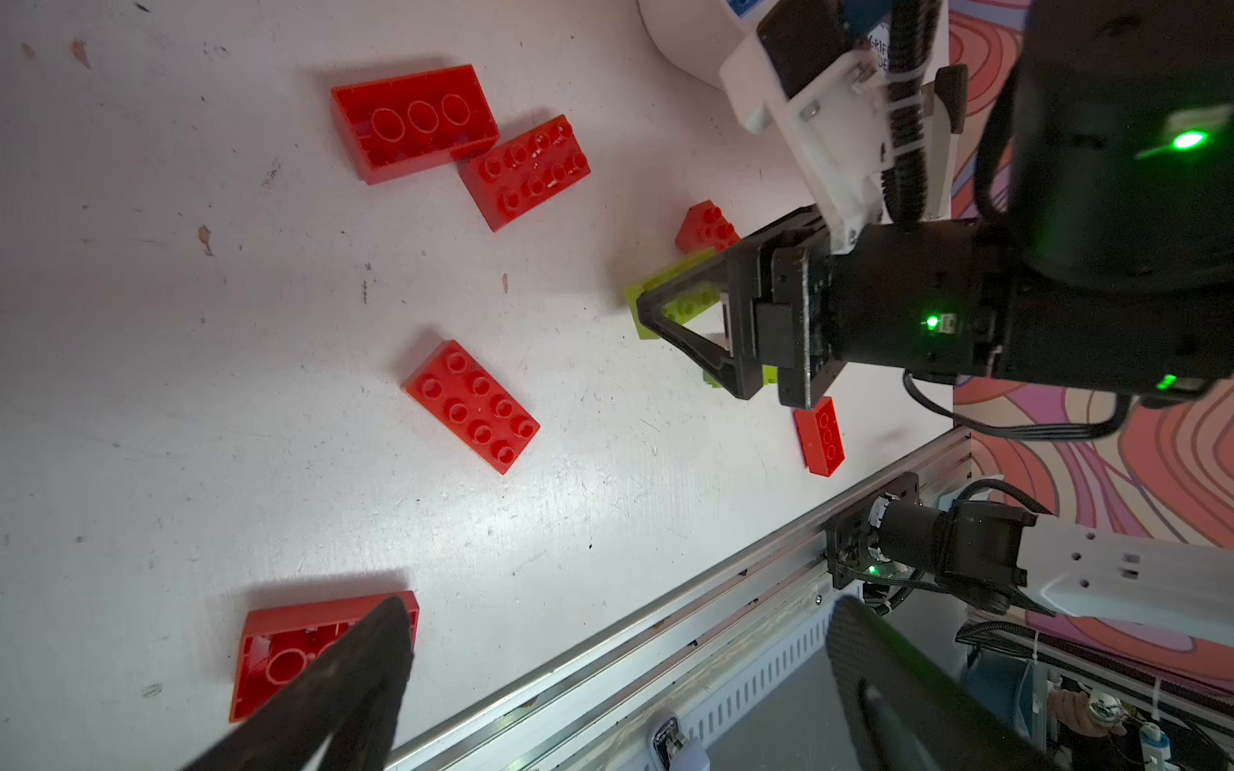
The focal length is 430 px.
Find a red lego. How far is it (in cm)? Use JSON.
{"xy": [418, 121], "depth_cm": 19.7}
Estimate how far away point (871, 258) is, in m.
0.172
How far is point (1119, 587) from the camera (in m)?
0.306
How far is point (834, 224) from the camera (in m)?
0.171
